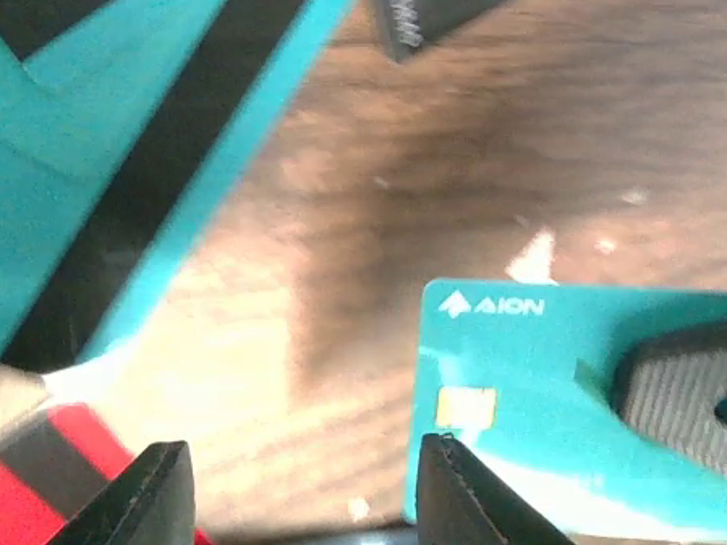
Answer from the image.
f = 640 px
- side offset from the fingertips to the teal credit card near (539, 395) (millimetres; use signs: + is right): 44
- the red card near (21, 508) sideways distance from gripper (millimetres; positive means right): -51
- remaining stroke from the fingertips to the teal credit card near (539, 395) (millimetres): 24
